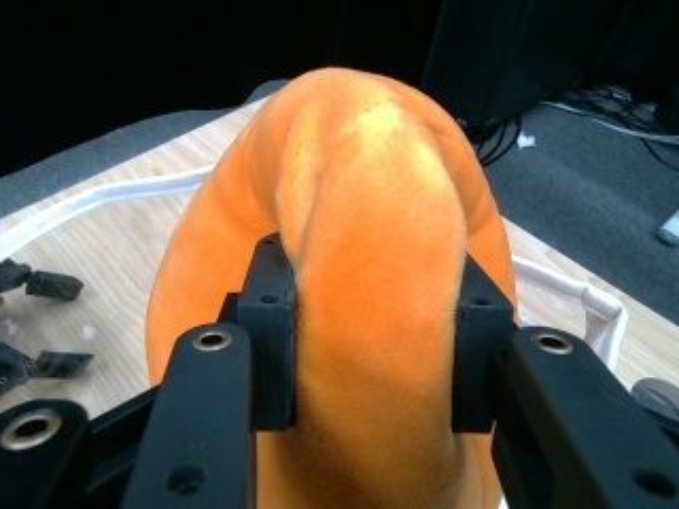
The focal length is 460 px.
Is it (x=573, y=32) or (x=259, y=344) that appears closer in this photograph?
(x=259, y=344)

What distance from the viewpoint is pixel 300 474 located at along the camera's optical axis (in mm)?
81

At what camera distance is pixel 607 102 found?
1.781 m

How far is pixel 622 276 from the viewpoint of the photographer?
1.257 metres

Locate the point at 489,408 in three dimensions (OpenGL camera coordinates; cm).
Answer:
(2.5, -2.6, -7.9)

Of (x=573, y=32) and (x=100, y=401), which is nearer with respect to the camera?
(x=100, y=401)

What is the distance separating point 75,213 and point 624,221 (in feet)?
4.951

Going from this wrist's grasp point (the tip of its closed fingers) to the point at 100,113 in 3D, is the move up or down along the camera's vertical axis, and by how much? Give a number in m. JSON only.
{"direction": "up", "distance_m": 0.396}

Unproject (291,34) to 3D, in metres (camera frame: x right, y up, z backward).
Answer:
(-0.150, 0.686, -1.430)

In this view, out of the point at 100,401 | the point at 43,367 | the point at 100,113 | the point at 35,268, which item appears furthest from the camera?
the point at 100,113

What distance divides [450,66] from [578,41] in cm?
48.6

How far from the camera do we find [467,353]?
0.079m

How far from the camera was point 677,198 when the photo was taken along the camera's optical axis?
1.466 m

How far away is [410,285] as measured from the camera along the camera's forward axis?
74mm

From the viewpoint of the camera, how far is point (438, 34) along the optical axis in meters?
1.385

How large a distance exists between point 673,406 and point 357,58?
1409 mm

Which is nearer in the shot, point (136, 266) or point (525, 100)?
point (136, 266)

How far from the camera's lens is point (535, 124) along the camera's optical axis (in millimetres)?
1677

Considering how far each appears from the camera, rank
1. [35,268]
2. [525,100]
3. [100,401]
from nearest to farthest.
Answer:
1. [100,401]
2. [35,268]
3. [525,100]

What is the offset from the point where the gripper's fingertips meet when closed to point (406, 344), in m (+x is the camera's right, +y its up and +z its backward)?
(0.007, -0.008, 0.039)

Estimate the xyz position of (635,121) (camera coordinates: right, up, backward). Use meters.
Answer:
(1.063, 0.478, -1.702)

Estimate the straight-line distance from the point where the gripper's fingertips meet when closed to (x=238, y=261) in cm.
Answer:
3.4

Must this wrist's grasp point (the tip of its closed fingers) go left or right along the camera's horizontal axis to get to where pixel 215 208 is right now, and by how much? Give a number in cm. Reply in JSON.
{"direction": "left", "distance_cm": 3.9}

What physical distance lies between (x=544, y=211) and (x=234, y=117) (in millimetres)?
1104

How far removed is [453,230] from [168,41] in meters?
1.349

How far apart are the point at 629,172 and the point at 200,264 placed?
5.679 feet

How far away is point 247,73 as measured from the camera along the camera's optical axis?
143.4 cm
